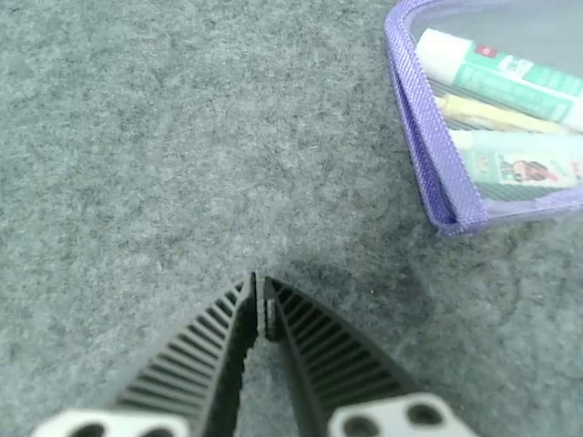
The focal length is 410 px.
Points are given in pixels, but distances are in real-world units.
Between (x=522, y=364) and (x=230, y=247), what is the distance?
0.357 ft

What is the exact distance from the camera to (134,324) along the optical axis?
14.5cm

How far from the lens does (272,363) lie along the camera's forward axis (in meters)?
0.139

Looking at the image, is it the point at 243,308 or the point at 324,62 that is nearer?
the point at 243,308

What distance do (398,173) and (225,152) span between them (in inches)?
2.67

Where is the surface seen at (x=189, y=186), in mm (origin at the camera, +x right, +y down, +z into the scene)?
(-36, -11, 157)

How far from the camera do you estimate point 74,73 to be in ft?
0.555

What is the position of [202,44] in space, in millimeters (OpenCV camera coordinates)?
(-34, -71, 174)

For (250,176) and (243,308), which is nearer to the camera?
(243,308)

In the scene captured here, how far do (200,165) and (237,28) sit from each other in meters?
0.063

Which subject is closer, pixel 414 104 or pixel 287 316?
pixel 287 316

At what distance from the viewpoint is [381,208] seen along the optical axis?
0.157 metres

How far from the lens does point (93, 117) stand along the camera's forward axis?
6.47 inches

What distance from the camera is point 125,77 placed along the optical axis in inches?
6.67

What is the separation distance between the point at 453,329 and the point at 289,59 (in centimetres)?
12.2

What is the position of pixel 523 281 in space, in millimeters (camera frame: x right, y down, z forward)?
(86, 24, 149)

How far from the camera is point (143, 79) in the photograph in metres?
0.169

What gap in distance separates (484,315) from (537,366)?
2.3 centimetres

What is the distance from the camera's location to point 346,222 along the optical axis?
15.5 cm

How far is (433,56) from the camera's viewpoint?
0.557ft

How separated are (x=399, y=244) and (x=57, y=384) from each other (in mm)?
128
